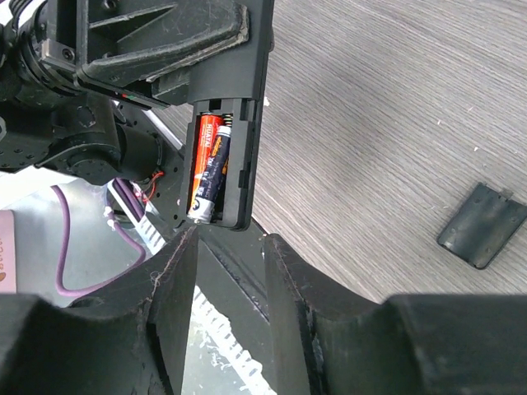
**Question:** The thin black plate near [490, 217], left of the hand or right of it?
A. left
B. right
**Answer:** B. right

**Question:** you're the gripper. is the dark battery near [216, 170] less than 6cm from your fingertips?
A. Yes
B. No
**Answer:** A. Yes

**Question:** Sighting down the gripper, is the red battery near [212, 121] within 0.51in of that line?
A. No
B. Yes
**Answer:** A. No

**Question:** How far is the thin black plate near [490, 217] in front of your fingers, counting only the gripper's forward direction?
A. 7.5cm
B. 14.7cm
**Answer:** A. 7.5cm

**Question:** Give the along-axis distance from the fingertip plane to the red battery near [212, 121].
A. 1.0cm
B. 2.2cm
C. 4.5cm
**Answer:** C. 4.5cm

